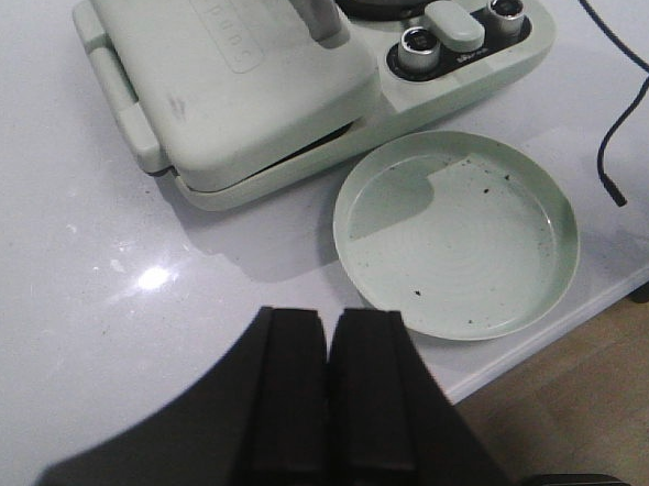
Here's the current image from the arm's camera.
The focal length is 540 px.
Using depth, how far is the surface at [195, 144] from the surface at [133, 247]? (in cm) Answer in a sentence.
The distance separating the surface at [195, 144] and the surface at [133, 247] is roughly 12.3 centimeters.
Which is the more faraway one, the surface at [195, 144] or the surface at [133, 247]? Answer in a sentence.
Of the two, the surface at [195, 144] and the surface at [133, 247], the farther is the surface at [133, 247].
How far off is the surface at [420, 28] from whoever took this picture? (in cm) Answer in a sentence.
From the look of it, the surface at [420, 28] is 43.0 centimeters from the camera.
